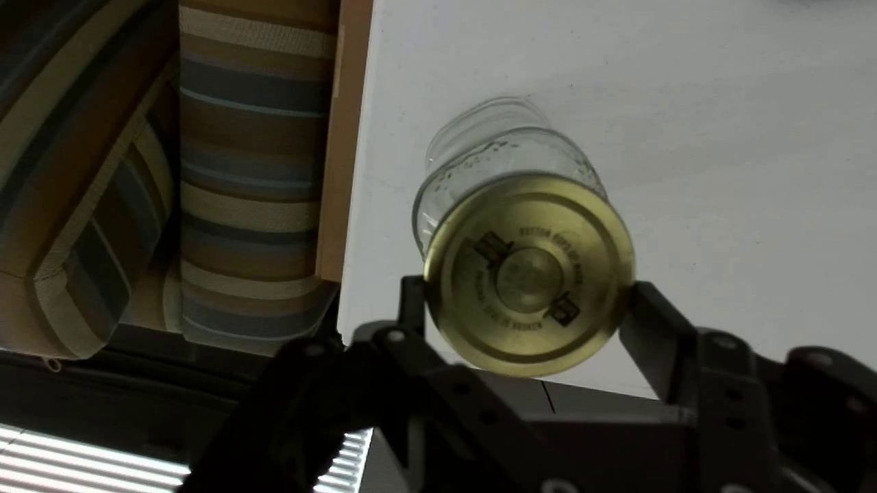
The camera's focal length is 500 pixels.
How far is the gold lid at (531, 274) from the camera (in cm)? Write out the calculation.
Physical size ~ 6.6 cm
Opposite edges: (425, 274), (633, 274)
Size in the image = 633 - 425 = 208 px
Distance = focal length * physical size / size in the image = 500 * 6.6 / 208 = 15.9 cm
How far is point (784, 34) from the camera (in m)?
0.30
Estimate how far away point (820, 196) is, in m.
0.34
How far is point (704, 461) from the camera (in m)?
0.07
